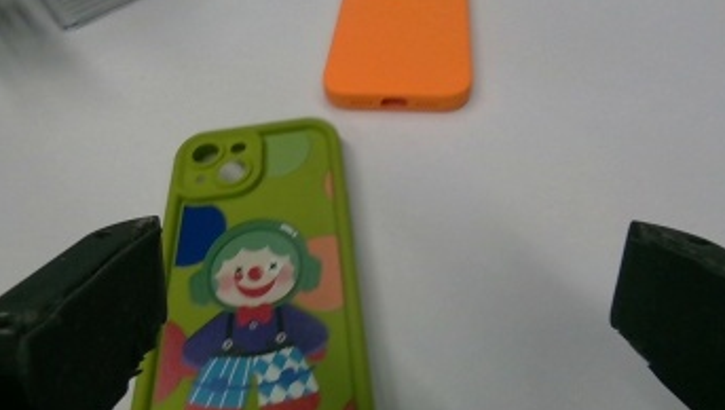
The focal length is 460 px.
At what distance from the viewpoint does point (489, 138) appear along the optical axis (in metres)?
0.216

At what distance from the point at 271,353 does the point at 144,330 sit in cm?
7.9

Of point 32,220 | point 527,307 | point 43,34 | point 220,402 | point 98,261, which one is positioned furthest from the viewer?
point 43,34

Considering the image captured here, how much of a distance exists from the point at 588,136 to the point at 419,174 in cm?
8.0

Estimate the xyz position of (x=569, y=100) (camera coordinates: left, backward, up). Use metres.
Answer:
(-0.101, -0.227, 0.051)

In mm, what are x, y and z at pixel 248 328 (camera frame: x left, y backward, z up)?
(39, -157, -42)

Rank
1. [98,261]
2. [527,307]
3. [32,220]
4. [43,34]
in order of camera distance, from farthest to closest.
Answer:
[43,34], [32,220], [527,307], [98,261]

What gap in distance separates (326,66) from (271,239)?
108mm

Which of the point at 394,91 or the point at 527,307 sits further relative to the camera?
the point at 394,91

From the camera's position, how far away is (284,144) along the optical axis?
0.681 ft

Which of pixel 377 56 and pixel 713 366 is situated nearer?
pixel 713 366

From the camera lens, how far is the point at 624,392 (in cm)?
14.8

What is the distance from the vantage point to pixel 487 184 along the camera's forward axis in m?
0.200

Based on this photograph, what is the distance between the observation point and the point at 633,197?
0.191 metres

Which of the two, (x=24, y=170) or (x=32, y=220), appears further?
(x=24, y=170)

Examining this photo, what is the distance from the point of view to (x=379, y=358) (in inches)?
6.26

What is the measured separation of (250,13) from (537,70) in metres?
0.183

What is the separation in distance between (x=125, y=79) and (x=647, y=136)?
278 mm

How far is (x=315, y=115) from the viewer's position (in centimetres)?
23.4

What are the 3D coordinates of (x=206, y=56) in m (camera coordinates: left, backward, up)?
(0.095, -0.272, 0.090)

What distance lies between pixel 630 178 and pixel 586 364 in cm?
8.6

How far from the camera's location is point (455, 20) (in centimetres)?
25.6

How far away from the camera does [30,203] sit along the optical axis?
21.3 cm
